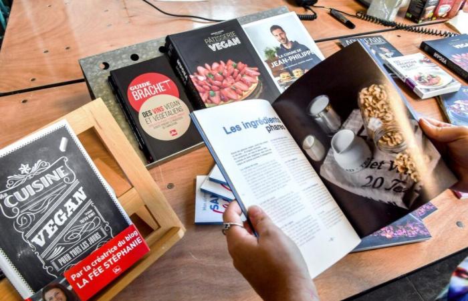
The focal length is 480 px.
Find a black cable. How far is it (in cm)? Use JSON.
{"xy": [393, 23], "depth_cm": 107.9}
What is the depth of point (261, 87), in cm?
79.9
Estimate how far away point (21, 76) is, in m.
0.861
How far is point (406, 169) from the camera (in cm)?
59.0
